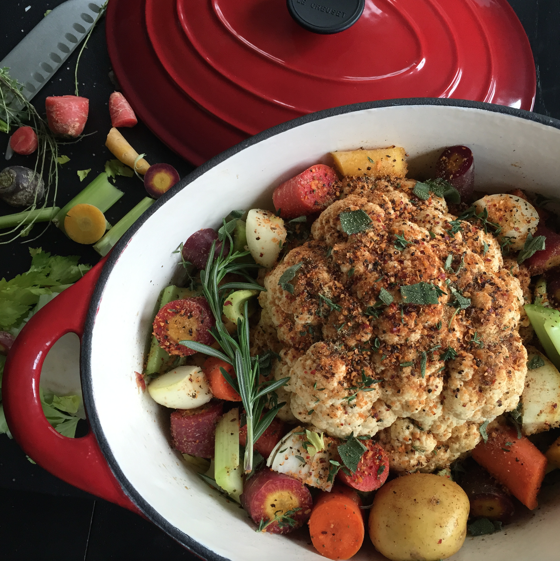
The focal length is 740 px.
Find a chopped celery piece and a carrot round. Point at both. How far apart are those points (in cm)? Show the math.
Chopped celery piece: at (228, 454), depth ≈ 44.6 cm
Carrot round: at (513, 463), depth ≈ 44.6 cm
Gap in the image plane ≈ 17.2 cm
Depth gap = 44.6 − 44.6 = 0.0 cm
Total distance = √(gap in the image plane² + depth gap²) = √(17.2² + 0.0²) = 17.2 cm
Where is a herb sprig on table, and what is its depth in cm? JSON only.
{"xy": [237, 343], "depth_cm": 44.1}
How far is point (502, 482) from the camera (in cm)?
45.4
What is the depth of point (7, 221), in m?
0.536
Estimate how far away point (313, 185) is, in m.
0.453
